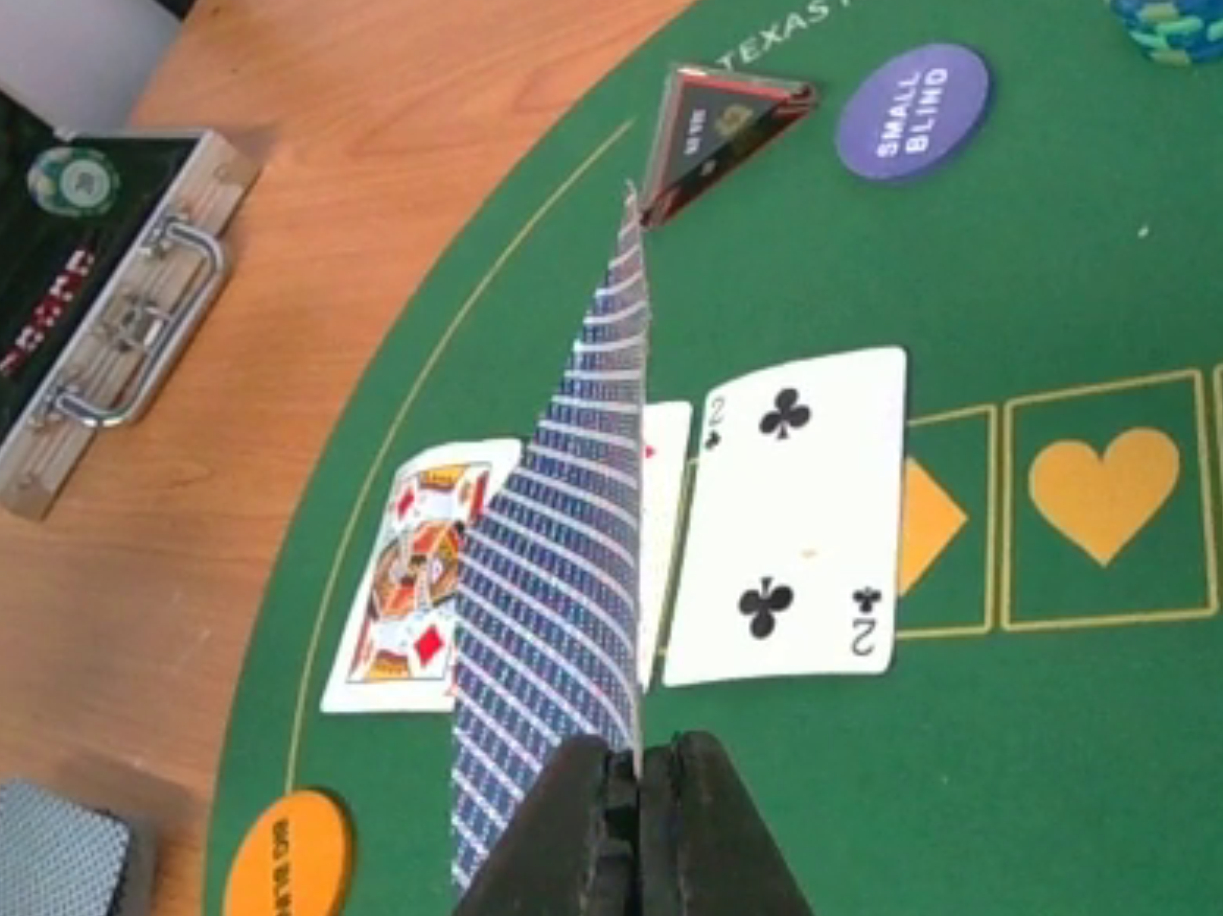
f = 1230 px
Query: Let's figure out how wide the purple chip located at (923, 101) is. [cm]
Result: ~4.7 cm
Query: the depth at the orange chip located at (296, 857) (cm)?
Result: ~34.5 cm
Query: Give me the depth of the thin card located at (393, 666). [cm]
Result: ~36.1 cm
